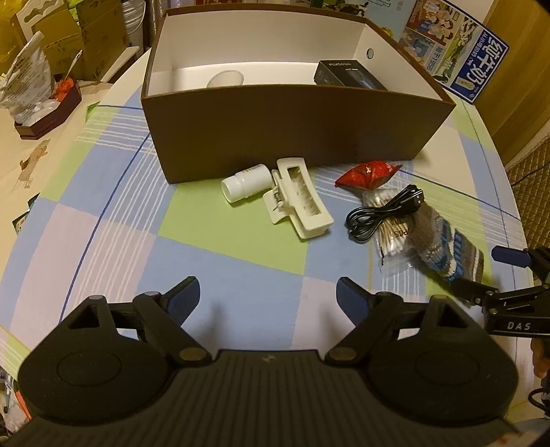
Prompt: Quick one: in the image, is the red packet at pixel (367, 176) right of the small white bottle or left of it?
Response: Right

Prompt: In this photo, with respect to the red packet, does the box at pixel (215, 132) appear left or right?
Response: Left

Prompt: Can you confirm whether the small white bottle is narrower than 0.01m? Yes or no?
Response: No

